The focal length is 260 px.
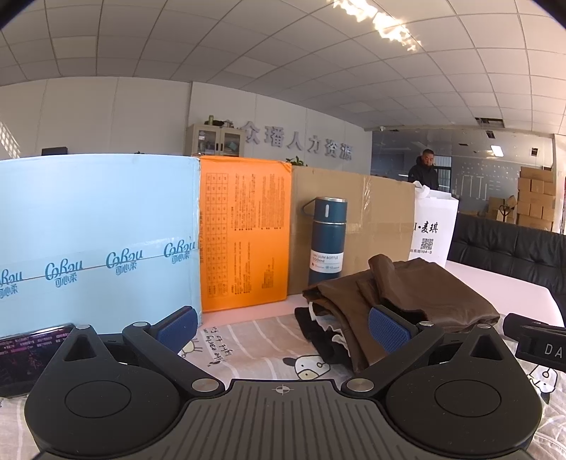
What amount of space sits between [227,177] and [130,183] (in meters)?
0.186

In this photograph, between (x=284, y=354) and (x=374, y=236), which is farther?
(x=374, y=236)

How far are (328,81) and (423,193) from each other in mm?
3446

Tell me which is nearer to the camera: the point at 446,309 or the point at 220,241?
the point at 446,309

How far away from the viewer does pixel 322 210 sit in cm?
48.3

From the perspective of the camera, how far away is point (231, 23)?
1884 mm

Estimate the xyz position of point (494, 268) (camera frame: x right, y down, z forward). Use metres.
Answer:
(1.375, 0.163, 1.314)

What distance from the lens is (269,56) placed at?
8.756ft

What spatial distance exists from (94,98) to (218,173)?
12.719 ft

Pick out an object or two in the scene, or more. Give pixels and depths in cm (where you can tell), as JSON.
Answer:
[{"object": "orange box", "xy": [244, 234], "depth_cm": 48.0}, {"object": "light-blue box", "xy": [95, 241], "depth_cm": 26.3}, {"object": "cartoon-print sheet", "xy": [269, 340], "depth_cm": 39.5}, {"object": "folded brown garment", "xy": [417, 294], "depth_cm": 33.7}, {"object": "blue vacuum bottle", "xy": [327, 239], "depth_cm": 49.1}, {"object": "phone", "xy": [24, 354]}]

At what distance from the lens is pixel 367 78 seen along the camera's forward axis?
9.877 ft

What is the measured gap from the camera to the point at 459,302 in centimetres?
30.2

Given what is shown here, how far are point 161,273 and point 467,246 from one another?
1857 millimetres

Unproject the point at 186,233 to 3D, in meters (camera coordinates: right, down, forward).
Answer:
(-0.142, -0.015, 0.368)

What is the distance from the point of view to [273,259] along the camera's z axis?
519 mm

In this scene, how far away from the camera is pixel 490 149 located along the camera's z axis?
14.473 feet

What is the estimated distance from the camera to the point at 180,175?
34.5cm

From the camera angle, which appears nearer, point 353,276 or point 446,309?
point 446,309
